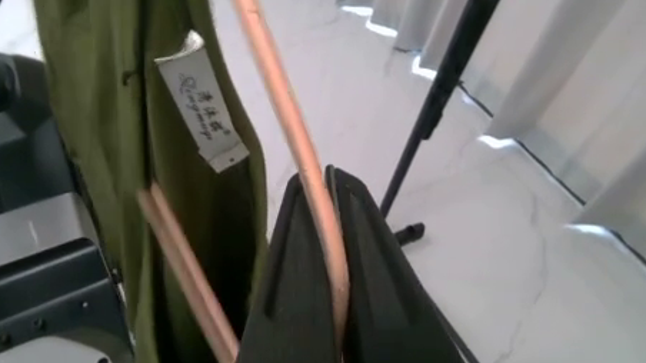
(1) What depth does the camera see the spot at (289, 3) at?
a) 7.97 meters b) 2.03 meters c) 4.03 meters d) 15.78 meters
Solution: b
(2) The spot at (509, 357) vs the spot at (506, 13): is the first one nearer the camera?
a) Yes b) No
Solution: a
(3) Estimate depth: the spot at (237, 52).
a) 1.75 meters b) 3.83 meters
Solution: a
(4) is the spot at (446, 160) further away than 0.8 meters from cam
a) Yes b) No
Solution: a
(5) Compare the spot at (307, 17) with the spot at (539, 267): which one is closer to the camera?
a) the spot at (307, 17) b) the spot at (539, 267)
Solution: b
